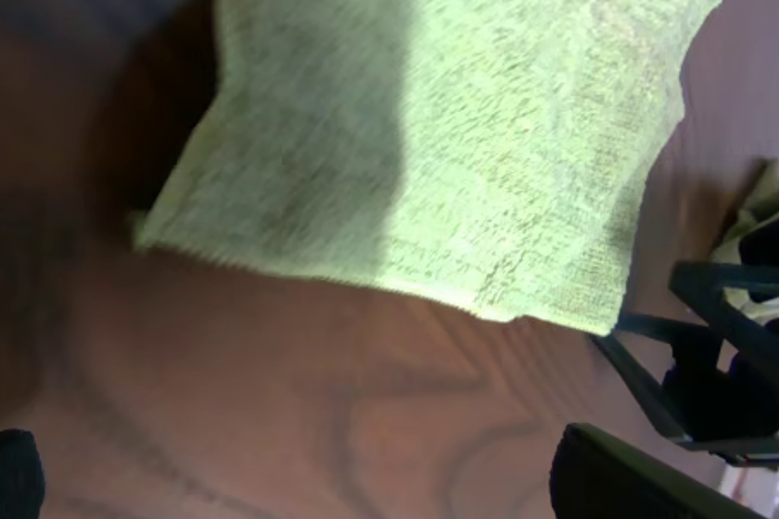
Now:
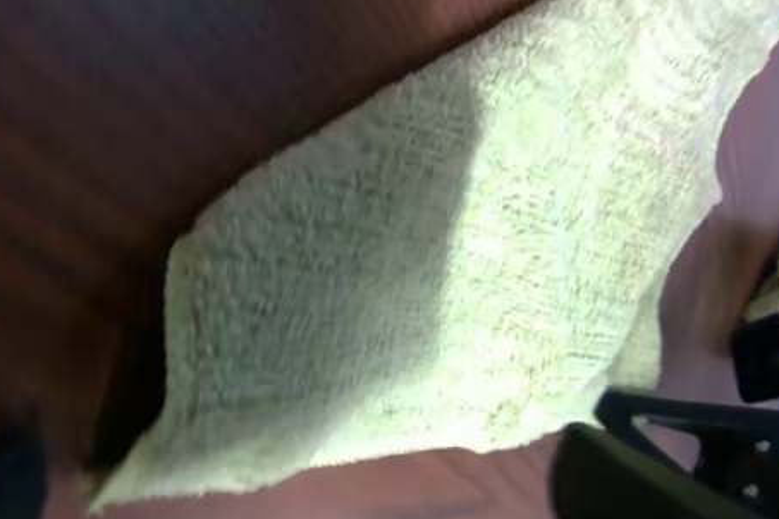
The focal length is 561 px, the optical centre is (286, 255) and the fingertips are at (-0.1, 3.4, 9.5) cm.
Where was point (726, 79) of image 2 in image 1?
out of view
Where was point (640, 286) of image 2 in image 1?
[618, 175]
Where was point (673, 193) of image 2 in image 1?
[642, 94]
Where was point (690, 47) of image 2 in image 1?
out of view
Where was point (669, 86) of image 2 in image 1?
out of view
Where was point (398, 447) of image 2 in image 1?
[400, 287]
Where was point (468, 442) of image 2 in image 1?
[465, 303]
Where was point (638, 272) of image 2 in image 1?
[614, 161]
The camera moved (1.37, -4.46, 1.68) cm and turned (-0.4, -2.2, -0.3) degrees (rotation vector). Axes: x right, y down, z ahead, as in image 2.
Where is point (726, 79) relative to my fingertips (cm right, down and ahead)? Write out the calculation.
Match in image 1: out of view, so can't triangulate
Depth ≈ 22.9 cm
Right of the camera ≈ 18.2 cm
Down from the camera ≈ -7.3 cm
From the fingertips = (right, down, depth) − fingertips = (18.2, -7.3, 22.9) − (-0.1, 3.4, 9.5) = (18.3, -10.7, 13.4) cm
Would the fingertips close on that exact spot? no
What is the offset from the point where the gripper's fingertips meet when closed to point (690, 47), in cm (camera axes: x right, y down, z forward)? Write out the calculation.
Match in image 1: out of view, so can't triangulate
Depth ≈ 19.9 cm
Right of the camera ≈ 14.6 cm
Down from the camera ≈ -7.5 cm
From the fingertips = (right, down, depth) − fingertips = (14.6, -7.5, 19.9) − (-0.1, 3.4, 9.5) = (14.7, -10.9, 10.4) cm
Would the fingertips close on that exact spot? no
